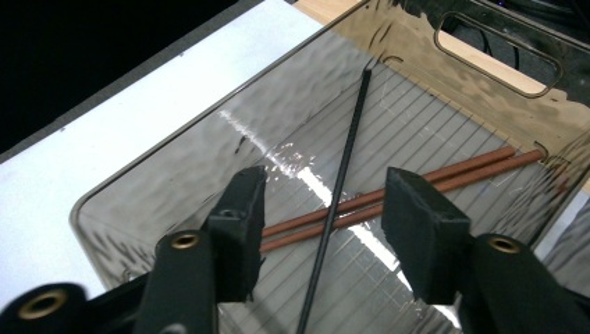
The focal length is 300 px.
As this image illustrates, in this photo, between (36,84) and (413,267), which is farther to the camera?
(36,84)

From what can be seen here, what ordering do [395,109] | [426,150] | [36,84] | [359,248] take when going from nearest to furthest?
[359,248] < [426,150] < [395,109] < [36,84]

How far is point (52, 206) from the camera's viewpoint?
0.231 meters

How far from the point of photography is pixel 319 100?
242 millimetres

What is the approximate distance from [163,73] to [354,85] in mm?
182

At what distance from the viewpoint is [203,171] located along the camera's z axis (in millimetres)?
199

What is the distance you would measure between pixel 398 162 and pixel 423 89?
0.075 meters

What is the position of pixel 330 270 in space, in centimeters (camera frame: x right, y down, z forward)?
(2.3, 6.6, 19.1)

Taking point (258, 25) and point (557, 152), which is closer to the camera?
point (557, 152)

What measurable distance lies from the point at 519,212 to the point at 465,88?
106 millimetres

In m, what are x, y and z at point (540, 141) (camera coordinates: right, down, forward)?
(0.173, -0.018, 0.211)

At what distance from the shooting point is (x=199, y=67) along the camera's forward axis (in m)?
0.291

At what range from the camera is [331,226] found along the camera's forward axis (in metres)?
0.198

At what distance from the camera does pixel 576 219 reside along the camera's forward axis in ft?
0.636

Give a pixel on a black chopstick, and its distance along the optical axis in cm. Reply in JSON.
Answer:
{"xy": [344, 170], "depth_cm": 21.5}

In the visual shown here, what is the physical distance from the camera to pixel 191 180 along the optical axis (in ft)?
0.640

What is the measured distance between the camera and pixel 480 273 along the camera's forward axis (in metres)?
0.059
